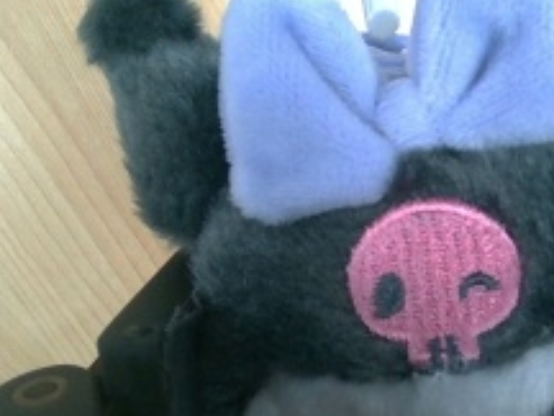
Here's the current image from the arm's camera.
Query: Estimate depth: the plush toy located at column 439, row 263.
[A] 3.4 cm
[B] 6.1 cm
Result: [B] 6.1 cm
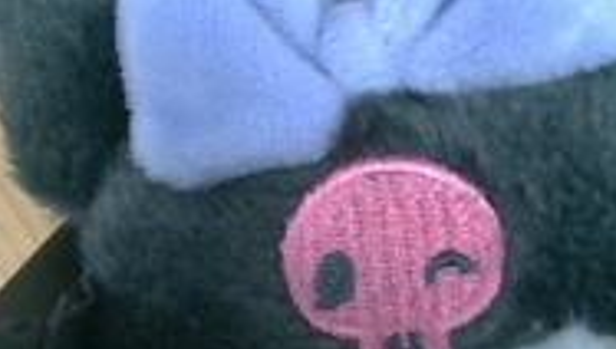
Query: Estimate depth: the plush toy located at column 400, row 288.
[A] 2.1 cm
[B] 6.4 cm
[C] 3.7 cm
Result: [B] 6.4 cm
